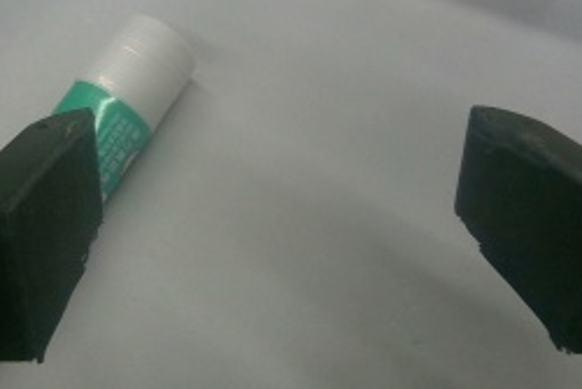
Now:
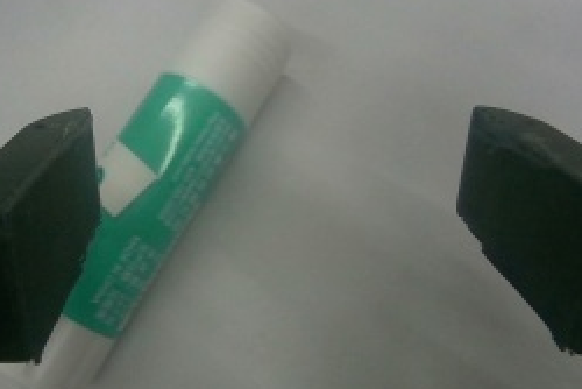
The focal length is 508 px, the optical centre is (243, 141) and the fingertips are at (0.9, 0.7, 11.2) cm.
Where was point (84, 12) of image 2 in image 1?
[23, 27]
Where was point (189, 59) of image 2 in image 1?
[99, 68]
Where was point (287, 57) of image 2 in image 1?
[192, 65]
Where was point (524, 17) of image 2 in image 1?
[407, 29]
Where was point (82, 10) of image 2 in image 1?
[21, 25]
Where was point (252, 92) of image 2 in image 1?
[155, 97]
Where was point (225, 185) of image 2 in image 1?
[135, 181]
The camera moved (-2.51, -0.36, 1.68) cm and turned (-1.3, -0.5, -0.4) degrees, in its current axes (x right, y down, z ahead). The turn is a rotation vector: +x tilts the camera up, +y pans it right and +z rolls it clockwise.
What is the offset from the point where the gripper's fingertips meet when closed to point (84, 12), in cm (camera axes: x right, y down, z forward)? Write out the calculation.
In image 1: (23, 27)
Lens distortion: small
With the camera's turn undone = (23, 27) rotated by (1.3, 0.5, 0.4) degrees = (28, 14)
Parallax in x = 28 - 84 = -56 px
Pixels from centre = 28 - 243 = -215 px
Depth = (focal length * move right - pixels from centre * move ahead) / parallax = (508 * (-2.51) - (-215) * 1.68) / (-56) = (-1275.08 - (-361.2)) / (-56) = -913.88 / (-56) = 16.3 cm
Right of the camera = (x - centre x) * depth / focal length = (84 - 243) * 16.3 / 508 = -5.1 cm
Down from the camera = (y - centre y) * depth / focal length = (12 - 141) * 16.3 / 508 = -4.1 cm
From the fingertips = (right, down, depth) - fingertips = (-5.1, -4.1, 16.3) - (0.9, 0.7, 11.2) = (-6.0, -4.8, 5.1) cm
Would closing now pinch that exact spot? no
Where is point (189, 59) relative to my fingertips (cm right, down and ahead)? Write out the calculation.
In image 1: (99, 68)
Lens distortion: small
With the camera's turn undone = (99, 68) rotated by (1.3, 0.5, 0.4) degrees = (104, 55)
Parallax in x = 104 - 189 = -85 px
Pixels from centre = 104 - 243 = -139 px
Depth = (focal length * move right - pixels from centre * move ahead) / parallax = (508 * (-2.51) - (-139) * 1.68) / (-85) = (-1275.08 - (-233.52)) / (-85) = -1041.56 / (-85) = 12.3 cm
Right of the camera = (x - centre x) * depth / focal length = (189 - 243) * 12.3 / 508 = -1.3 cm
Down from the camera = (y - centre y) * depth / focal length = (59 - 141) * 12.3 / 508 = -2.0 cm
From the fingertips = (right, down, depth) - fingertips = (-1.3, -2.0, 12.3) - (0.9, 0.7, 11.2) = (-2.2, -2.7, 1.1) cm
Would closing now pinch that exact spot? no
